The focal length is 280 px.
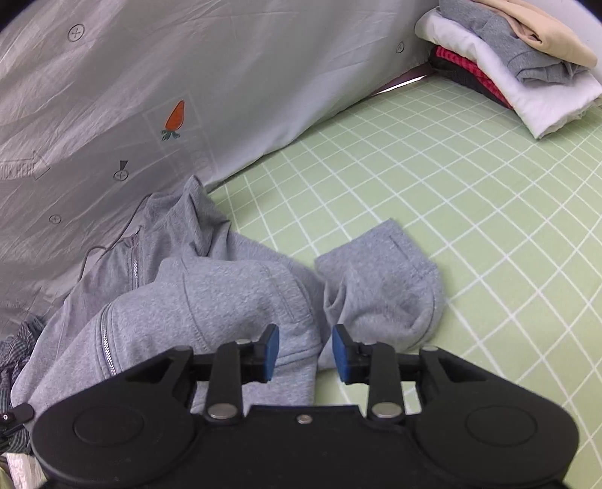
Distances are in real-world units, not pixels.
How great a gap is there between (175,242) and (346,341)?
0.345 m

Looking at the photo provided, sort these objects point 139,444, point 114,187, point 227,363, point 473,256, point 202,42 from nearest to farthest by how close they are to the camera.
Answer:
point 139,444 → point 227,363 → point 473,256 → point 202,42 → point 114,187

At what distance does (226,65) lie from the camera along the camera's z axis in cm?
33.4

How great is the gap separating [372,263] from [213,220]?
23.4 cm

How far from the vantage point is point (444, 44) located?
0.335 meters

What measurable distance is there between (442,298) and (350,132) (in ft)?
1.062

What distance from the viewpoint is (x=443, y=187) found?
0.953 ft

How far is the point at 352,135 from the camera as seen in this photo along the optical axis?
41.8 cm

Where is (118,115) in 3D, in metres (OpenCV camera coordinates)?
(-0.287, -0.222, 0.313)

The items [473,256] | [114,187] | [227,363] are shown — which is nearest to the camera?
[227,363]

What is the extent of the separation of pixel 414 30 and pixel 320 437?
2.056 feet

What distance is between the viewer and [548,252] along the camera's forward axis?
0.198 meters

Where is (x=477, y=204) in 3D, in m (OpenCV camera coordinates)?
(0.183, -0.061, 0.261)

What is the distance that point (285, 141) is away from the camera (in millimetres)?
458

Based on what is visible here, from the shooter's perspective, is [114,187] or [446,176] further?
[114,187]

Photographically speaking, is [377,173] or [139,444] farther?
[377,173]

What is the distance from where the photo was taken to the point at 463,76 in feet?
1.233

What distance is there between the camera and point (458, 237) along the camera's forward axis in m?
0.249

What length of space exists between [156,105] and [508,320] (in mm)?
512

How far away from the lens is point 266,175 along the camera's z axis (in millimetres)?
434

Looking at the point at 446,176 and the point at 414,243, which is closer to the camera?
the point at 414,243

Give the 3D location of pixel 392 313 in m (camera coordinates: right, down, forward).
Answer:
(0.065, 0.039, 0.206)

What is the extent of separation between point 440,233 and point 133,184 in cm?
48.9
